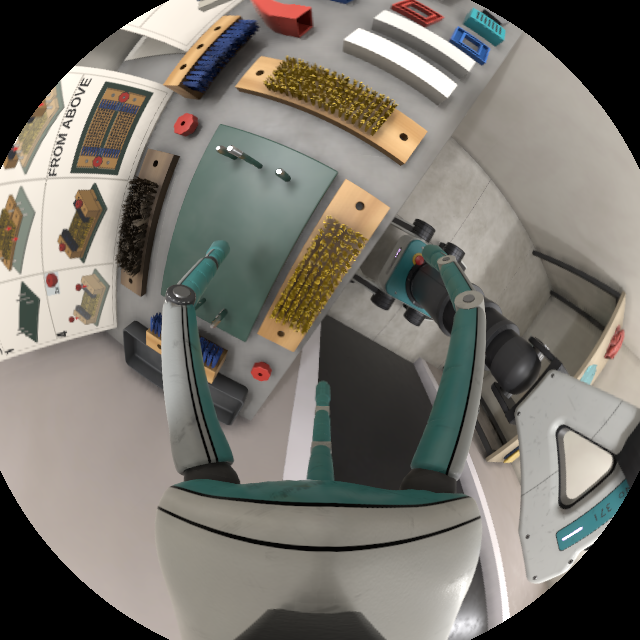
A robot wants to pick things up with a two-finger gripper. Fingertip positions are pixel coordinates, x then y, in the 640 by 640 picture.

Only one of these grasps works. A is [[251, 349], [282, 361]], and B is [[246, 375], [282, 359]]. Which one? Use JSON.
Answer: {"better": "B", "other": "misses"}

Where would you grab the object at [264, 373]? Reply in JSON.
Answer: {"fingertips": [[247, 361], [277, 373]]}

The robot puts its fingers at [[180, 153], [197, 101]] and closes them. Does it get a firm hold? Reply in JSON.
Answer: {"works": false, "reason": "blocked"}

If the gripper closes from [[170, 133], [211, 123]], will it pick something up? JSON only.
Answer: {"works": true}

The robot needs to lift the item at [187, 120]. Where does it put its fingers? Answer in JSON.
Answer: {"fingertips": [[178, 143], [201, 110]]}

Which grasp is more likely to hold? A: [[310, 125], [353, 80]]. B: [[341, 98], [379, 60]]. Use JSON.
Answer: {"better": "A", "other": "finger_hits_object"}

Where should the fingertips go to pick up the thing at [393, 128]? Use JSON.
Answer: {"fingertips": [[327, 135], [369, 87]]}

